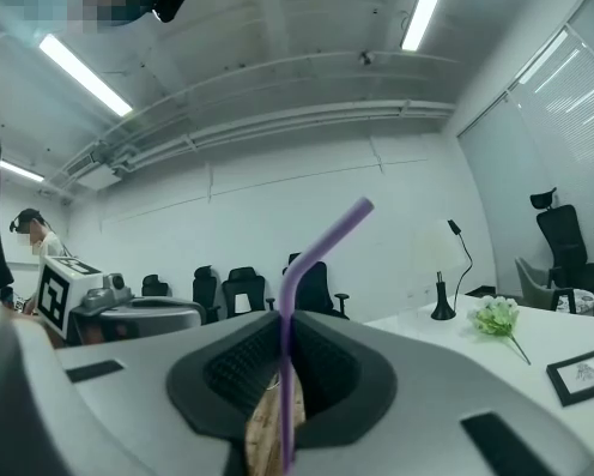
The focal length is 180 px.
How far away from the viewer does the point at (x=371, y=128) sit? (Unit: metres) Round it. Just the number. -> 2.5
How far away from the viewer does the point at (x=199, y=200) sit? (Unit: metres) Round it. Just the number. -> 2.4
How far away from the viewer does the point at (x=283, y=132) sit? (Unit: metres) Round it. Just the number. -> 2.5
How far away from the viewer does the point at (x=180, y=198) sit? (Unit: metres) Round it. Just the number. -> 2.5
How far away from the viewer does the point at (x=195, y=199) sit? (Unit: metres) Round it. Just the number. -> 2.4
